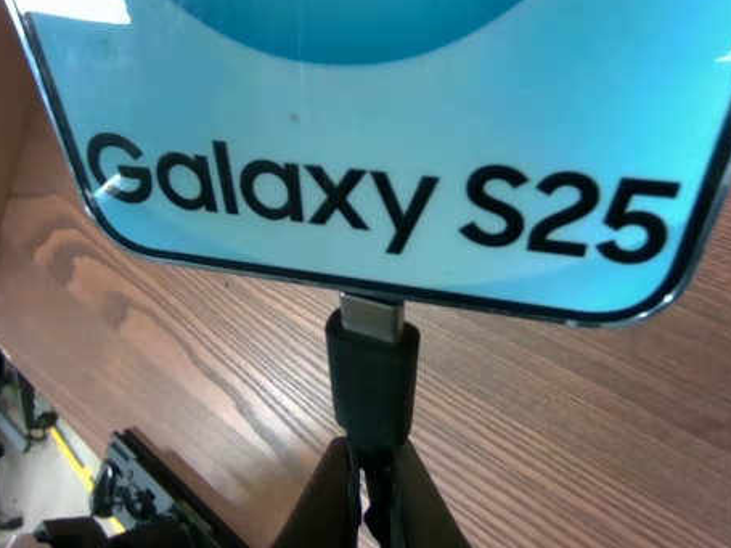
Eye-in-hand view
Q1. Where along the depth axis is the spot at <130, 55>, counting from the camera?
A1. approx. 5.3 centimeters

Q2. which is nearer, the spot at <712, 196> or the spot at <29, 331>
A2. the spot at <712, 196>

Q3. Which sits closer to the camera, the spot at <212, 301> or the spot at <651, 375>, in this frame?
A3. the spot at <651, 375>

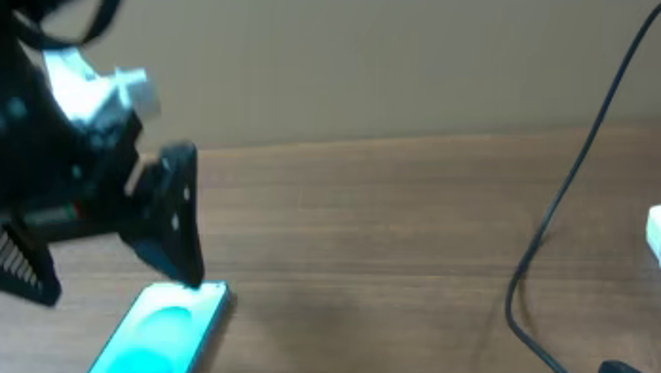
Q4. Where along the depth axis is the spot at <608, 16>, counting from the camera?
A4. approx. 55.4 centimeters

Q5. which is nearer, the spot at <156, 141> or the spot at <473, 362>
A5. the spot at <473, 362>

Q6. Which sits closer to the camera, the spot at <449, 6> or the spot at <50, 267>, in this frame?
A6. the spot at <50, 267>

